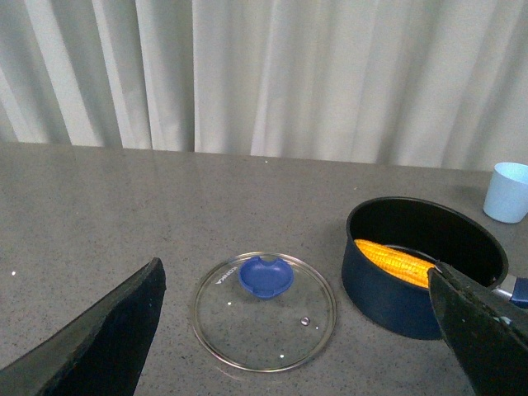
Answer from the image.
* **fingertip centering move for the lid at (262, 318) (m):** left 0.009; down 0.231
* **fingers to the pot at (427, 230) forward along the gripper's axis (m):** 0.293
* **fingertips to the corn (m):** 0.304
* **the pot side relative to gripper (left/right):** right
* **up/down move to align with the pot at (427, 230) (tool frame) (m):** down 0.188
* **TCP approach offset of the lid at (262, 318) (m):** 0.181
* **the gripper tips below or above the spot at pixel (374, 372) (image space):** above
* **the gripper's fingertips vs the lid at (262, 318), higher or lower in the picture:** higher
